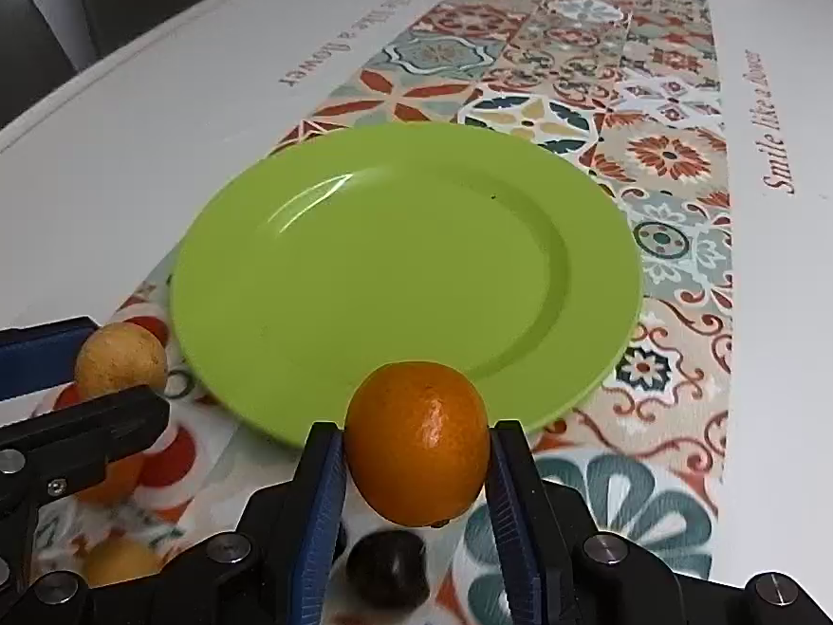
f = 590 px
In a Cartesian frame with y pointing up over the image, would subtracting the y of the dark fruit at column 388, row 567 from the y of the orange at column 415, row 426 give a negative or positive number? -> Positive.
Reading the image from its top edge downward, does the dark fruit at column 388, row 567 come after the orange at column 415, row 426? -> Yes.
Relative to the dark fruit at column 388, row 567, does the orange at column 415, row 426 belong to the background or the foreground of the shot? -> The foreground.
